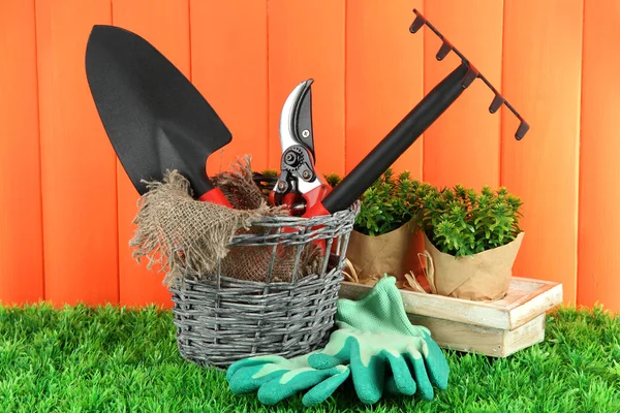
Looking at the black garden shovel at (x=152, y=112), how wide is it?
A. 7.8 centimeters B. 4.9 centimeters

A.

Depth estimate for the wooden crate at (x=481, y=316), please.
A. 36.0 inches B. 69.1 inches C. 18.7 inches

A.

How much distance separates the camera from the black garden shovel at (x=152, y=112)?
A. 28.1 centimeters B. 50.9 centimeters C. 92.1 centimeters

C.

